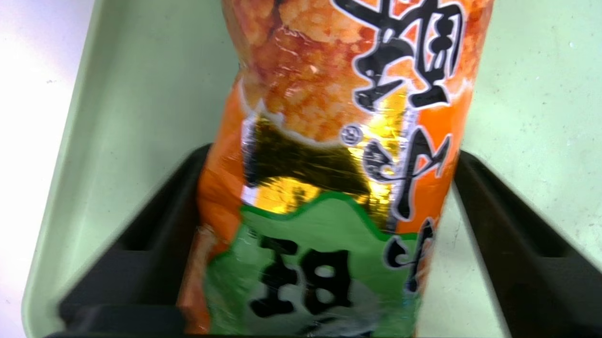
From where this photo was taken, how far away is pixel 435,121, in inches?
2.9
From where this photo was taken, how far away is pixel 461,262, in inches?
5.3
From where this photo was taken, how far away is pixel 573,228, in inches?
5.1
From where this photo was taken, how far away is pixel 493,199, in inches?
3.5
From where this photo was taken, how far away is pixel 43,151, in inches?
5.0
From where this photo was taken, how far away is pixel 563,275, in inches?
2.6
